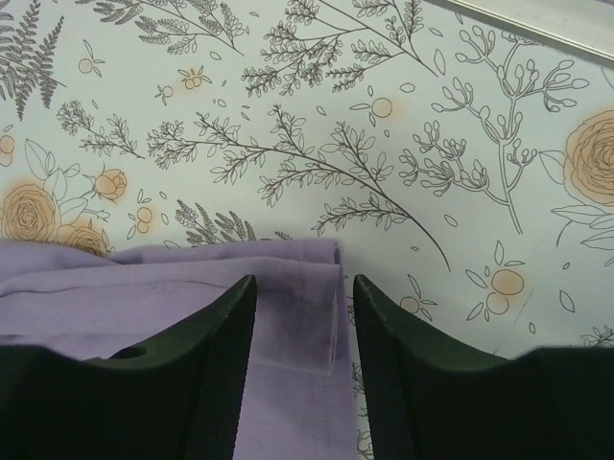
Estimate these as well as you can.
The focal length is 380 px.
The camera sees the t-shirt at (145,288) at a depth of 18.4 centimeters.
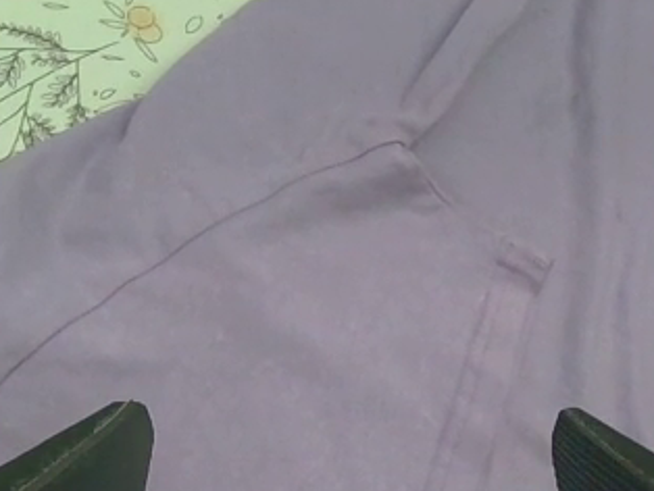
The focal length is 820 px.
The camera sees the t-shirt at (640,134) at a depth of 38.6 centimeters.
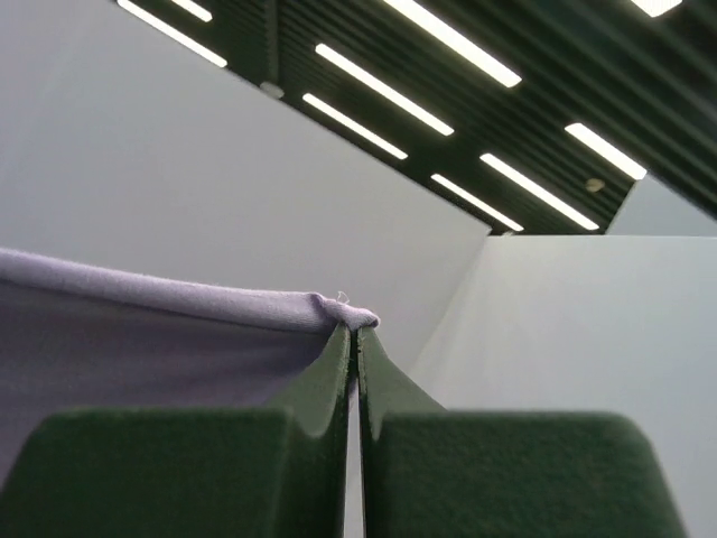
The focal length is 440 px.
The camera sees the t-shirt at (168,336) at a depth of 13.9 centimeters.
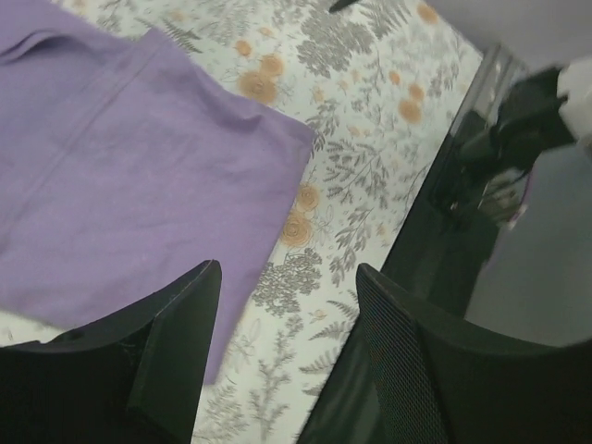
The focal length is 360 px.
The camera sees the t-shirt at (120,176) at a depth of 33.2 centimeters.
